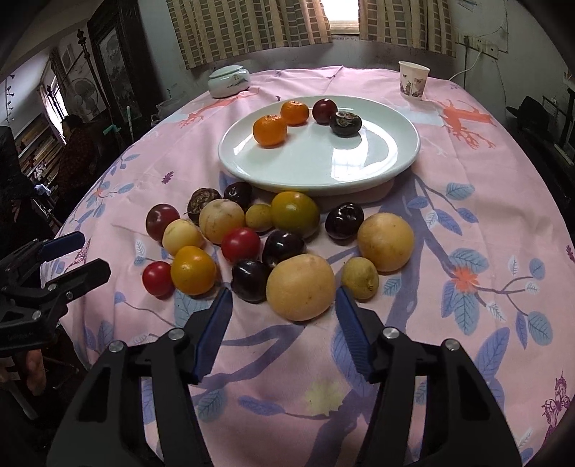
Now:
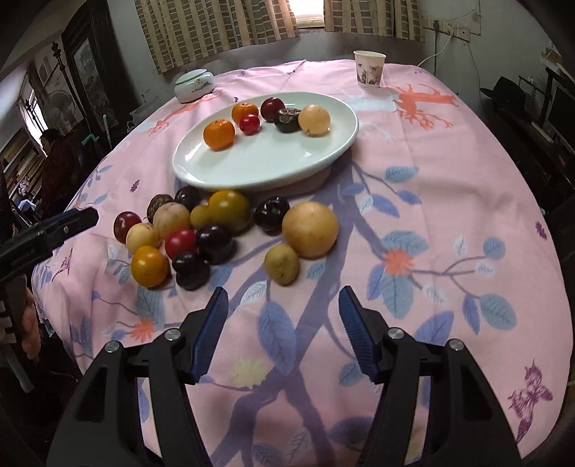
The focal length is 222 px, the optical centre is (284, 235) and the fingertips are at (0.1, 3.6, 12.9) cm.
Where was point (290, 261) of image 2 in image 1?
[374, 274]
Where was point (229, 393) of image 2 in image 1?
[303, 423]
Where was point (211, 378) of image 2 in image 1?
[280, 407]
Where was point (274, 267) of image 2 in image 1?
[362, 280]
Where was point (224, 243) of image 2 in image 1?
[297, 251]
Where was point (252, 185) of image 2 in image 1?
[316, 188]
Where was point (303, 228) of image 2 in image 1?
[385, 240]
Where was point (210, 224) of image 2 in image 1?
[273, 228]
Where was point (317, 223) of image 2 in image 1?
[398, 236]
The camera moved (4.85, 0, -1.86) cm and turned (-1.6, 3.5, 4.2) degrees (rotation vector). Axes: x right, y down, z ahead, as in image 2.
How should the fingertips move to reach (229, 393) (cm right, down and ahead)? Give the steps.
Match in image 1: (303, 423)
Lens distortion: too large to triangulate
Depth by eye ≈ 11.0 cm
Right of the camera ≈ -3.5 cm
Down from the camera ≈ 10.0 cm
From the fingertips = (right, down, depth) − fingertips = (-3.5, 10.0, 11.0) − (0.1, 3.6, 12.9) = (-3.6, 6.4, -1.9) cm
Between the fingers? no
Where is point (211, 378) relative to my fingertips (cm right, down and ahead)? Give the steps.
Match in image 1: (280, 407)
Lens distortion: too large to triangulate
Depth by eye ≈ 12.4 cm
Right of the camera ≈ -5.1 cm
Down from the camera ≈ 10.0 cm
From the fingertips = (right, down, depth) − fingertips = (-5.1, 10.0, 12.4) − (0.1, 3.6, 12.9) = (-5.2, 6.4, -0.5) cm
Between the fingers? no
